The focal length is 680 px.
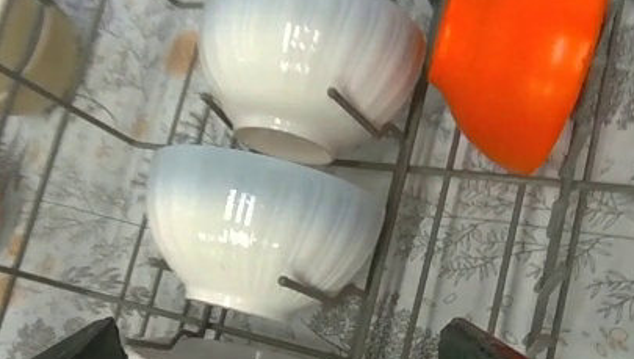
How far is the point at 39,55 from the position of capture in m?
0.520

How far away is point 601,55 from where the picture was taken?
38.6 centimetres

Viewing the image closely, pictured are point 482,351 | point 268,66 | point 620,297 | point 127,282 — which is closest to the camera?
point 482,351

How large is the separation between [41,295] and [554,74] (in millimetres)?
413

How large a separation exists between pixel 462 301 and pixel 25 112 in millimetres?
393

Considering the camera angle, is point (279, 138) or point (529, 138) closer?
point (529, 138)

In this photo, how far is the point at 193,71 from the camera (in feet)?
1.717

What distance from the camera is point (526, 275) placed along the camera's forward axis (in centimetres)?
36.1

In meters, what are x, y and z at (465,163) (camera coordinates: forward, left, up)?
(0.396, -0.085, 0.008)

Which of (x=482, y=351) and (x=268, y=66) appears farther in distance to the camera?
(x=268, y=66)

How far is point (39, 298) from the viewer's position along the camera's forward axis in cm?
51.6

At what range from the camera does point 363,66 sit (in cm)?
31.7

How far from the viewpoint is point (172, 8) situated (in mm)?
558

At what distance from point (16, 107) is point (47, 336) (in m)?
0.188

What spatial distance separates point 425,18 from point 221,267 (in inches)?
9.04

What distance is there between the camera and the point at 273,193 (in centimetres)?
28.6

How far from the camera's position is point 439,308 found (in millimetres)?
375

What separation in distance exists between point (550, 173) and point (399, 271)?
0.098 meters

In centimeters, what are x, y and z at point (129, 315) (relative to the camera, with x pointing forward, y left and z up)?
(47.1, 13.5, -9.7)

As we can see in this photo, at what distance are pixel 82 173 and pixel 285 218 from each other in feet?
1.018

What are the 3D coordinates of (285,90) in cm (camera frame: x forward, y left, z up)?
(31.8, 1.5, 4.0)

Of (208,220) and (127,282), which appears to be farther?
(127,282)

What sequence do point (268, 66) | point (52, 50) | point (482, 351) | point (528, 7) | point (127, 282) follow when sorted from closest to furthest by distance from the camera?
point (482, 351) → point (528, 7) → point (268, 66) → point (127, 282) → point (52, 50)
